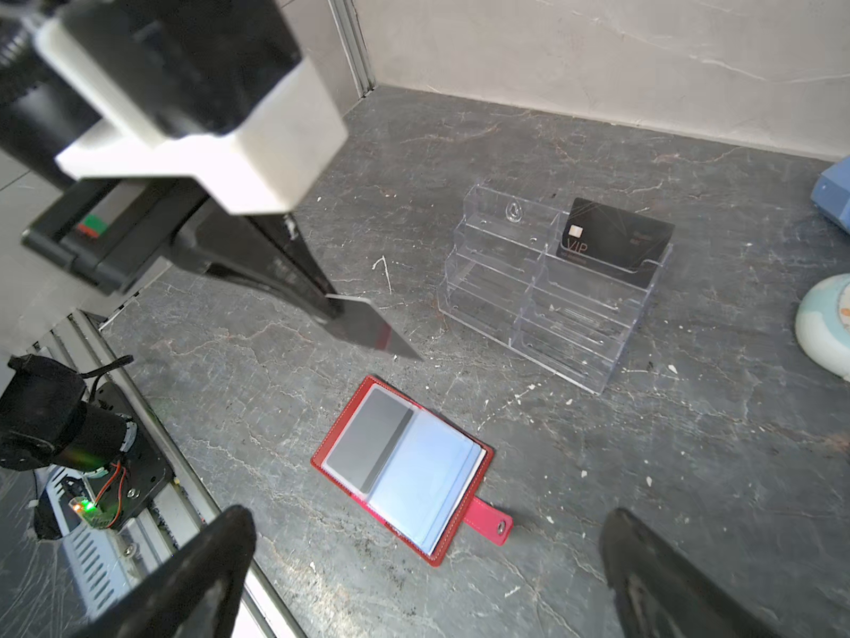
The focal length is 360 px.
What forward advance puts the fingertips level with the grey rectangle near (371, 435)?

About 21.5 cm, forward only.

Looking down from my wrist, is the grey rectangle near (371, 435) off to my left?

Yes.

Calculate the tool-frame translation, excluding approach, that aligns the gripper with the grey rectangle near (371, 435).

The gripper should go 5.6 cm left and 17.7 cm down.

